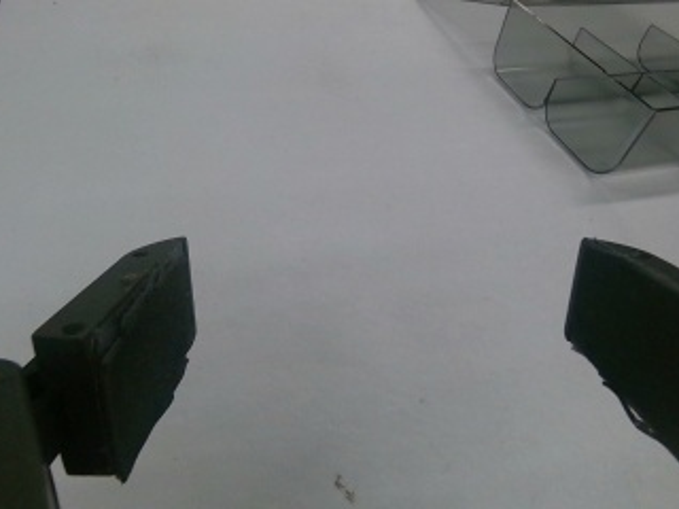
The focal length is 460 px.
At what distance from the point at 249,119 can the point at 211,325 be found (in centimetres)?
12.8

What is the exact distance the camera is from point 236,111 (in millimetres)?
250

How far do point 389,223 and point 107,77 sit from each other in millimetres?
186

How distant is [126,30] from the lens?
29.7 cm

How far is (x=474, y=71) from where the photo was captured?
30.6 cm

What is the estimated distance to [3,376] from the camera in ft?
0.200

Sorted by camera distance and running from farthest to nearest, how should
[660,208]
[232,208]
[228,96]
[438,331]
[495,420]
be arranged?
[228,96] > [660,208] > [232,208] > [438,331] > [495,420]

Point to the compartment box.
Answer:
(629, 88)

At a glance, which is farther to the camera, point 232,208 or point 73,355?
point 232,208

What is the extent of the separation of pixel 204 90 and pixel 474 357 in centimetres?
20.5

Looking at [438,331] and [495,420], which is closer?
[495,420]

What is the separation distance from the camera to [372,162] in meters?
0.232

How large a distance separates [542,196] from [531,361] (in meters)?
0.096

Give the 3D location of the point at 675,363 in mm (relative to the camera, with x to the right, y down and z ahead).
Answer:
(54, 18, 74)

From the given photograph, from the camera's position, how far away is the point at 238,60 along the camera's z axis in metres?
0.286

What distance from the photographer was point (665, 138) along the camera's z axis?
218 millimetres

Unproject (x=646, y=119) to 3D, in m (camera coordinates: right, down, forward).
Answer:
(0.136, -0.060, 0.205)

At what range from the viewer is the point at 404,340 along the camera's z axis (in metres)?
0.165
